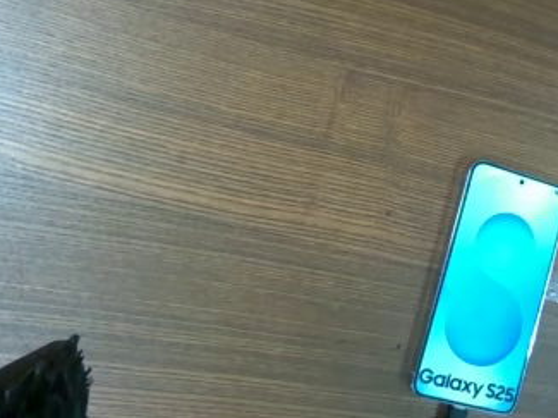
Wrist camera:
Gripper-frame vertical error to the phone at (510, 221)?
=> Move 4.1 inches down.
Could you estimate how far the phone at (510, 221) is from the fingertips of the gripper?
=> About 10.5 inches from the phone at (510, 221).
